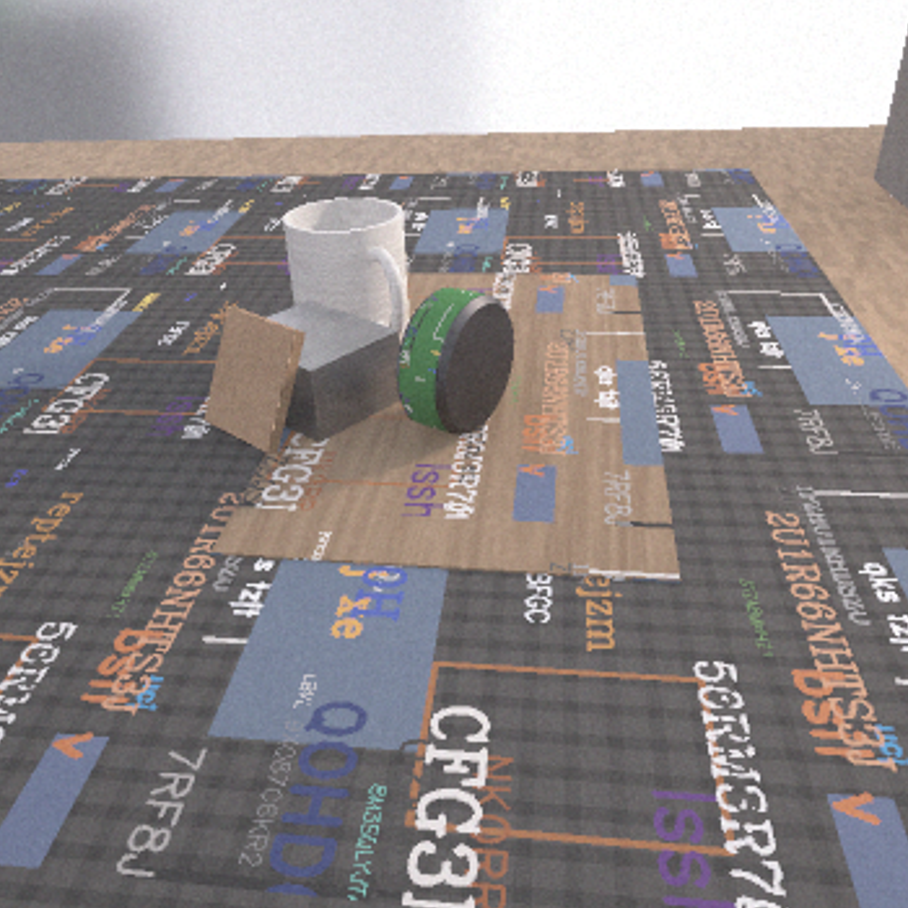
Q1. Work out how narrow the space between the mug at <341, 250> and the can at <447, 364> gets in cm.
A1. roughly 5 centimeters

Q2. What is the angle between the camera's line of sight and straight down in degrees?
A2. roughly 59°

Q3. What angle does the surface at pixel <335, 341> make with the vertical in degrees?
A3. roughly 89°

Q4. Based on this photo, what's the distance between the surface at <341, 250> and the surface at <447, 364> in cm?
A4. roughly 15 centimeters

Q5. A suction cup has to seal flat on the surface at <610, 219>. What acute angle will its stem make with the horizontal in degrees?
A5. roughly 90°

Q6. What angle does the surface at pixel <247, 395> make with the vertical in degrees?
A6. roughly 26°

